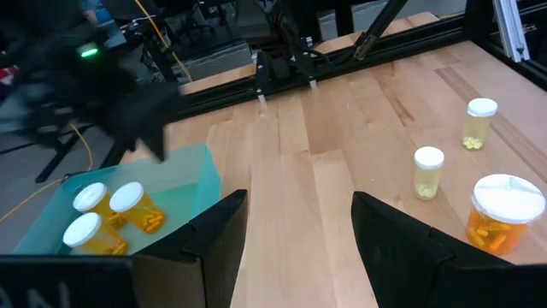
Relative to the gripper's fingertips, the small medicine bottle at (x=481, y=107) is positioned 0.22 metres to the right, 0.00 metres up and 0.21 metres forward.
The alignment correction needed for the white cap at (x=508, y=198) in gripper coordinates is 0.18 metres to the right and 0.05 metres down.
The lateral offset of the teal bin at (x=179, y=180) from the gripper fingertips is 0.17 metres to the left.
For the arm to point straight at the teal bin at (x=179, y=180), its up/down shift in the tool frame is 0.13 metres down.
